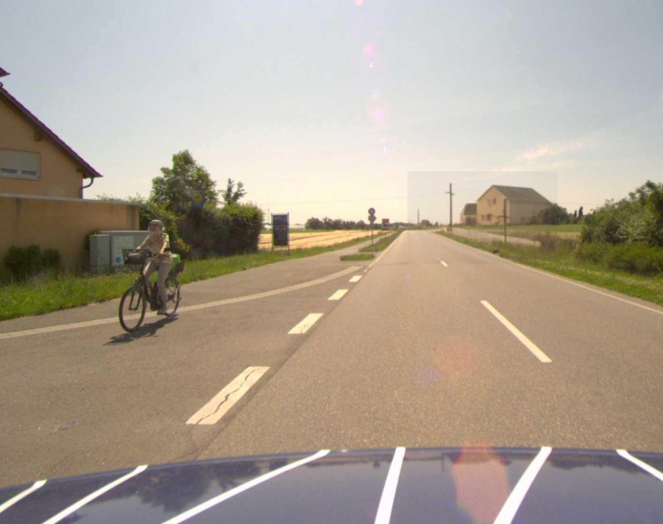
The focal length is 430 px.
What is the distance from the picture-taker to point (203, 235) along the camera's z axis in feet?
74.6

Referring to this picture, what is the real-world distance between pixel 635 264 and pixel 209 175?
20.6 metres

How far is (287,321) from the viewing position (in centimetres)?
837

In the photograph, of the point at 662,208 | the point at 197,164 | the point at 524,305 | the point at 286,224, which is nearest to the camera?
the point at 524,305

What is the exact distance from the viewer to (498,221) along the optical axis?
94.2 ft

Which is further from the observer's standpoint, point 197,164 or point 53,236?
point 197,164

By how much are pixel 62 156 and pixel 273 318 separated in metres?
18.8

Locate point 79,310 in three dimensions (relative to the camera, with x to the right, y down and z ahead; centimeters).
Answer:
(-522, 99, 1039)

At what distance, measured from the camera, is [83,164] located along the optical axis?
22682 mm

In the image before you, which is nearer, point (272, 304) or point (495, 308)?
point (495, 308)

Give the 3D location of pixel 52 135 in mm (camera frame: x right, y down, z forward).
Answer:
(-12275, -5791, 21557)

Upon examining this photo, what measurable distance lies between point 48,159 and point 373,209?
69.7 ft

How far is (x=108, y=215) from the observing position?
1657 cm

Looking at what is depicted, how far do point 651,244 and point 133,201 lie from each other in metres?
19.1

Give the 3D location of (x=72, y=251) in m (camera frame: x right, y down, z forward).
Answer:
(-8.05, -0.41, 15.42)

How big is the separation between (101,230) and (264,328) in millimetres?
11005

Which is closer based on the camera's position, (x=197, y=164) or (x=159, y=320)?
(x=159, y=320)

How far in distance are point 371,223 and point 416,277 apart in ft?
70.8

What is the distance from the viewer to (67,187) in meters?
22.7

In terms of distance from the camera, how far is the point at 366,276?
1490 cm

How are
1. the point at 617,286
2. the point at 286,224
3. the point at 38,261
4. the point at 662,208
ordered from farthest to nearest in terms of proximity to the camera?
the point at 286,224
the point at 38,261
the point at 662,208
the point at 617,286

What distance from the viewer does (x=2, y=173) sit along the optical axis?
2083 cm

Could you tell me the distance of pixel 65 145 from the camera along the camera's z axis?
72.3 feet
